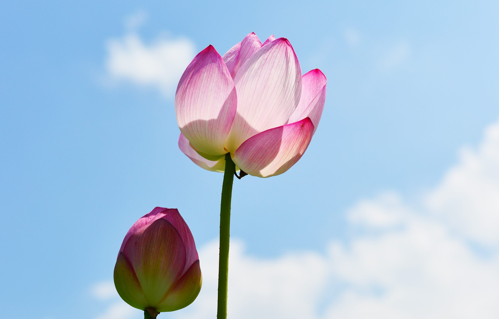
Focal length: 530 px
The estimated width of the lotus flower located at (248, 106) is 15.0cm.
